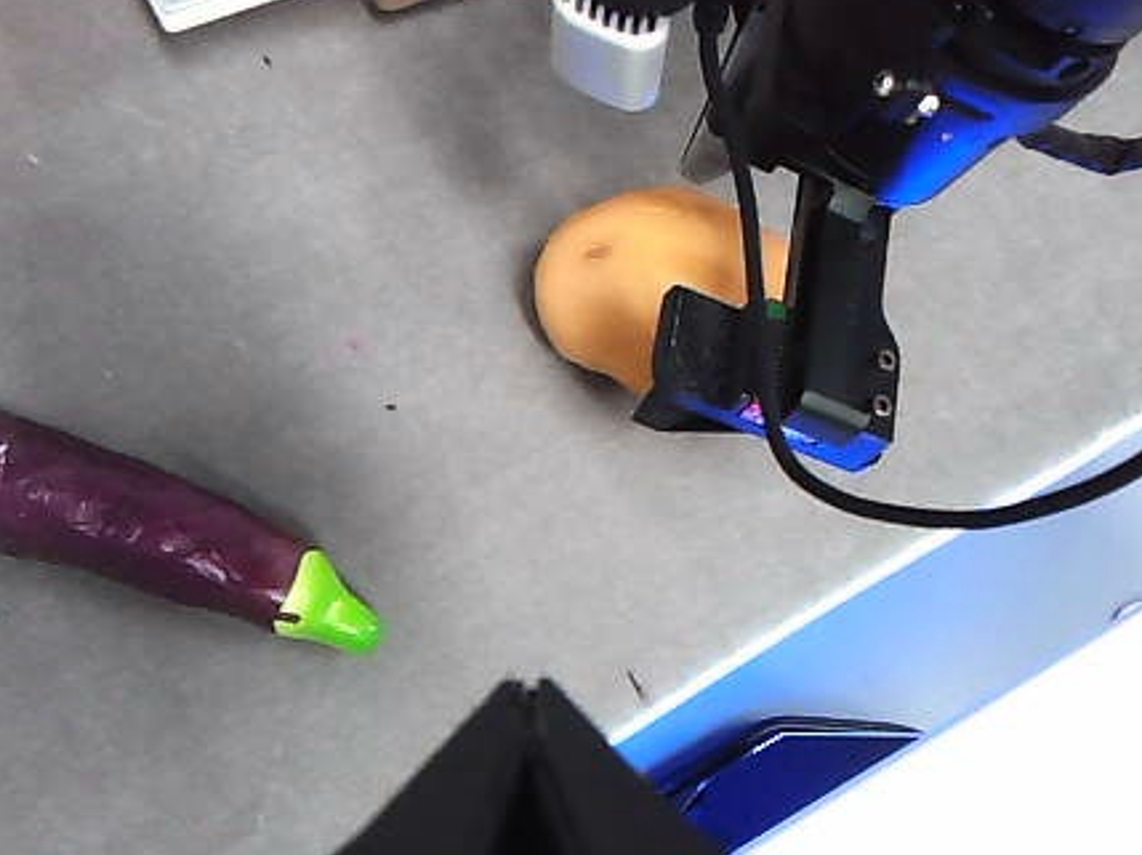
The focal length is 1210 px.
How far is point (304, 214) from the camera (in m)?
0.40
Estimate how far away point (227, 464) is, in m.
0.37
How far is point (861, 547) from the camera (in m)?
0.39
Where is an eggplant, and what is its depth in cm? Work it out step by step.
Location: (67, 499)
Opposite edges: (70, 566), (101, 447)
Size in pixels = √((101 - 70)² + (566 - 447)²) = 123 px
Actual size ≈ 3.3 cm
Depth = focal length · actual size / size in pixels = 1210 · 3.3 / 123 = 32.5 cm
